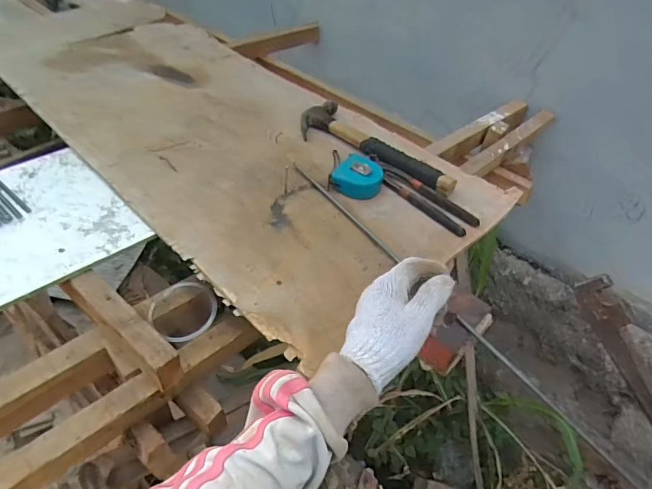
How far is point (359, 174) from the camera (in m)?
0.73
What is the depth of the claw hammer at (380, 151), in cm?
82.4
